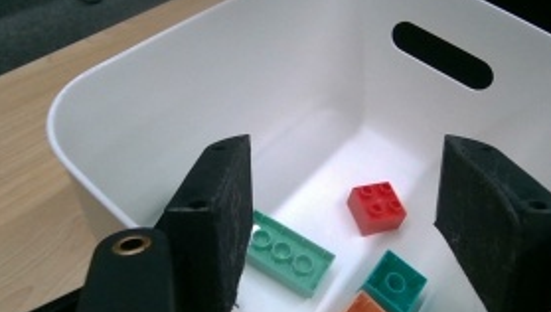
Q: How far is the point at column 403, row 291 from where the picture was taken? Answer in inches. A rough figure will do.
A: 11 inches.
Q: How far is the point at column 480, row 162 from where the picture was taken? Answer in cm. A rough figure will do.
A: 9 centimetres.
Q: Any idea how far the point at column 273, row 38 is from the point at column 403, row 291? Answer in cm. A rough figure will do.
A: 18 centimetres.
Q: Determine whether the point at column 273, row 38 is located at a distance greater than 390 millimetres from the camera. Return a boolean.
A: False
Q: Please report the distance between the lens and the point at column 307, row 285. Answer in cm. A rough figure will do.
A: 27 centimetres.
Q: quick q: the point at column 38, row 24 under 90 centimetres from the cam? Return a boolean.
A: False
